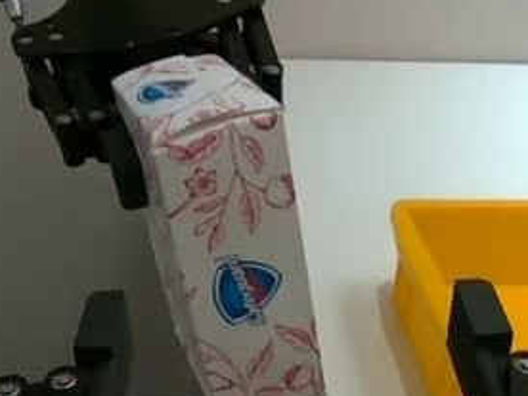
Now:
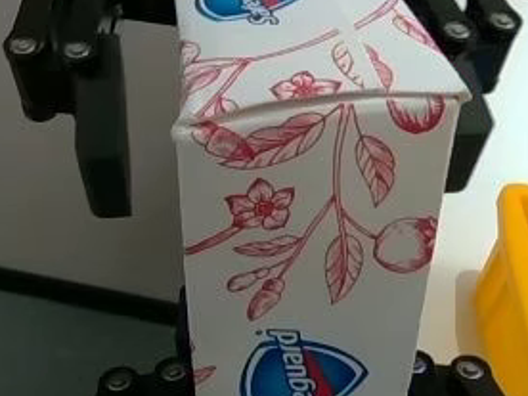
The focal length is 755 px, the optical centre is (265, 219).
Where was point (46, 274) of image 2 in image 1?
out of view
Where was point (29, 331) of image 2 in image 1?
out of view
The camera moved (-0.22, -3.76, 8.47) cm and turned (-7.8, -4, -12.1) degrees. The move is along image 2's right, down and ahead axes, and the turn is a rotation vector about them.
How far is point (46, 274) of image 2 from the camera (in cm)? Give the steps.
Same point in image 1: out of view, so can't triangulate
Depth by eye ~ 111.5 cm
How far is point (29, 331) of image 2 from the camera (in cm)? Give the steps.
Same point in image 1: out of view, so can't triangulate
Depth by eye ~ 108.5 cm
